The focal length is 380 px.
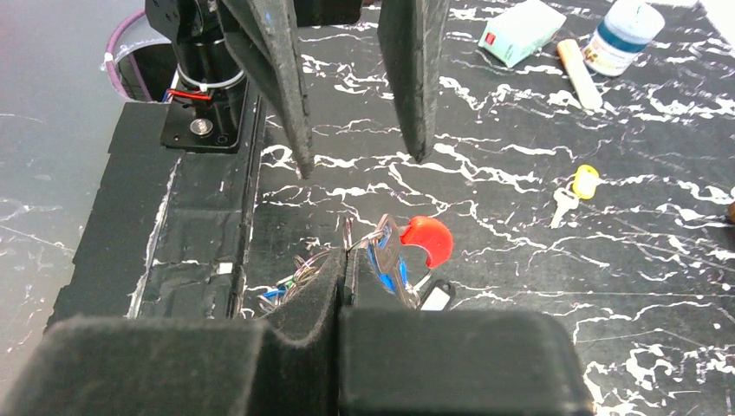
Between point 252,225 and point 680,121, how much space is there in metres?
0.539

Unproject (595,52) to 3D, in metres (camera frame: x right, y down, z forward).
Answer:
(0.300, -0.210, 0.489)

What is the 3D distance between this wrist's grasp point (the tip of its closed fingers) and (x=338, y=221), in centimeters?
18.4

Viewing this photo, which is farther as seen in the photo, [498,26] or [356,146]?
[498,26]

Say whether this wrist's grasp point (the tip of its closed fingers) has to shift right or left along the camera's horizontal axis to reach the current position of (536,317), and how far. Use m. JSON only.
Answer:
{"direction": "right", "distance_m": 0.023}

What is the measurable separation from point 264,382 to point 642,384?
0.364m

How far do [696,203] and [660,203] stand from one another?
46 mm

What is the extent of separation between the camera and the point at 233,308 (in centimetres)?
28.3

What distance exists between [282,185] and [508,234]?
0.214 metres

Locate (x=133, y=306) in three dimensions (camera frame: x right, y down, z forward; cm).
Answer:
(-17.1, 6.9, 27.0)

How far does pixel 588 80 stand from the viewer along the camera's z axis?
0.468 metres

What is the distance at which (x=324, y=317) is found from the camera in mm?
78

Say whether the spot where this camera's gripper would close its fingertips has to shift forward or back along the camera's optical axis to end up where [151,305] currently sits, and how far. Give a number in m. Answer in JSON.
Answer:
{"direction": "forward", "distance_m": 0.126}

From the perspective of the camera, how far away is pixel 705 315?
337 mm

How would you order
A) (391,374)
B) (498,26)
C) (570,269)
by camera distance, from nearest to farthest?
(391,374), (570,269), (498,26)

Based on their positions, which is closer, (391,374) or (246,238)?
(391,374)

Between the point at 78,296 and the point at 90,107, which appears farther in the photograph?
the point at 90,107

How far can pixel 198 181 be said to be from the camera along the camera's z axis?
33.4 cm

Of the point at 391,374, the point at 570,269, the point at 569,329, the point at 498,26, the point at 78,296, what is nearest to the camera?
the point at 391,374

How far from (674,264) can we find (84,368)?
1.514 feet

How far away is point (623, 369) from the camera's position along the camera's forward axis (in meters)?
0.300

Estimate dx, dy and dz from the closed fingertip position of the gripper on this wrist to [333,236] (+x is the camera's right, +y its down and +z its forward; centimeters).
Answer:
(-2.2, 0.3, 17.5)

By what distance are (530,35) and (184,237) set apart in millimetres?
461

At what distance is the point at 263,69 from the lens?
0.480 ft

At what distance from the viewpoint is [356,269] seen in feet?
0.376

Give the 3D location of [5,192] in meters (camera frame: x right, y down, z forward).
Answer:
(-0.294, -0.016, 0.302)

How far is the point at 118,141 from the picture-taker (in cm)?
34.1
